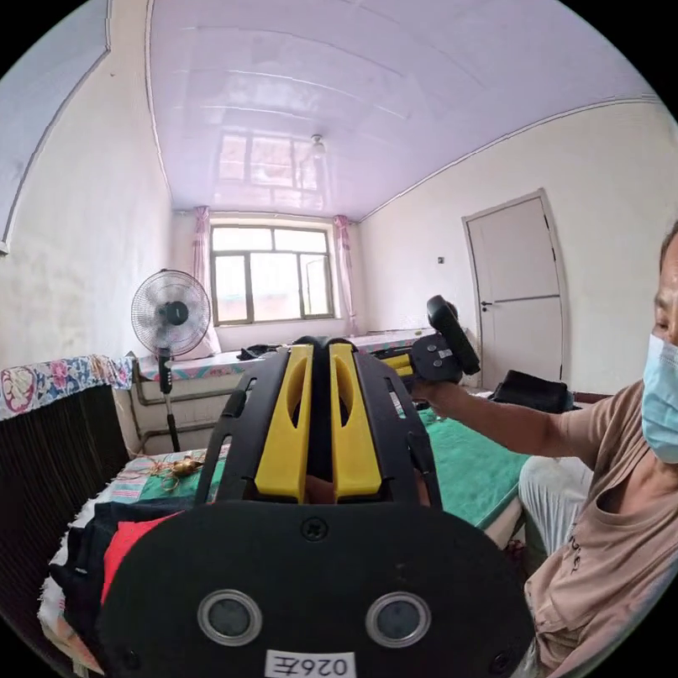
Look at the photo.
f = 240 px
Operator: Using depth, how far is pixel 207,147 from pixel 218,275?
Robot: 2.01 meters
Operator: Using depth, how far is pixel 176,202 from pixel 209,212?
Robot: 0.58 meters
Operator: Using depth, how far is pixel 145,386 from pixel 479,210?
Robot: 4.04 meters
